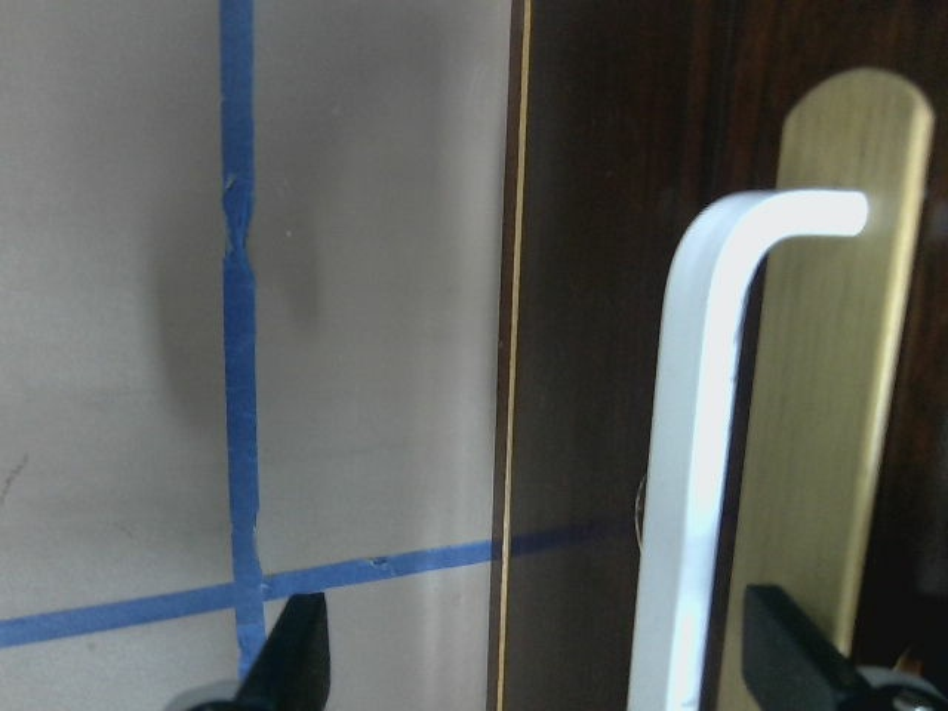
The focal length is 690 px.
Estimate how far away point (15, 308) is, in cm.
21.1
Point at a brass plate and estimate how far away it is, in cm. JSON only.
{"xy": [843, 369], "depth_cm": 12.4}
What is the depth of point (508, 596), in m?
0.282
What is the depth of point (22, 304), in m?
0.211
